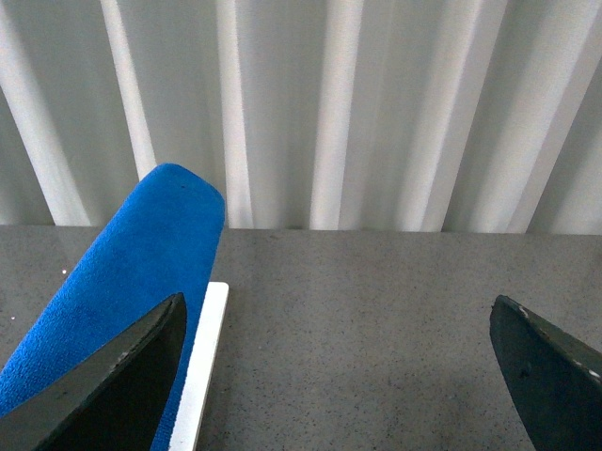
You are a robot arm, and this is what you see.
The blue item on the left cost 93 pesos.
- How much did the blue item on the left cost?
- It cost 93 pesos.
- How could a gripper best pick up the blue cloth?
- Pinch a fold and lift gently
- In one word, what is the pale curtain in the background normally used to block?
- Light
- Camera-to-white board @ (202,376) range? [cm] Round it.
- Around 39 cm.
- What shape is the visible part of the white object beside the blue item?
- It is a long, narrow, straight strip.
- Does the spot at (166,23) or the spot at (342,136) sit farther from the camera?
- The spot at (342,136).
